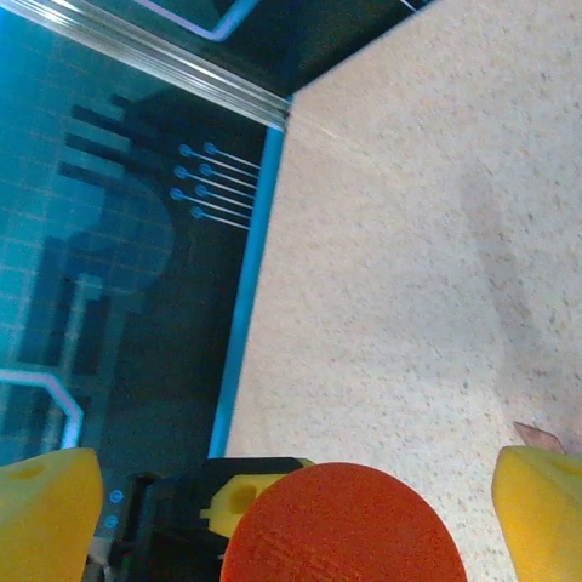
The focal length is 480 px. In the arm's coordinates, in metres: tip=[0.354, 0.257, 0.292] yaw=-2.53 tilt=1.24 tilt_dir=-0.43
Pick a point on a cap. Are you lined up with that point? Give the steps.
Cap: at (343, 526)
Where the gripper would land, going straight down: (363, 478)
Gap right in the picture ≈ -0.003 m
Gap up in the picture ≈ -0.009 m
Picture right, in the arm's axes = (cos(yaw), sin(yaw)) = (cos(-2.53), sin(-2.53)) = (-0.819, -0.574)
Picture up, in the arm's axes = (-sin(yaw), cos(yaw)) = (0.574, -0.819)
Move = gap right × picture right + gap up × picture up = -0.003 × (-0.819, -0.574) + (-0.009) × (0.574, -0.819) = (-0.003, 0.009) m
Goal = tip + move = (0.354, 0.257) + (-0.003, 0.009) = (0.351, 0.266) m
Length of the move = √((-0.003)² + 0.009²) = 0.009 m
Lined up (within 0.02 m)? 0.009 < 0.02, so yes
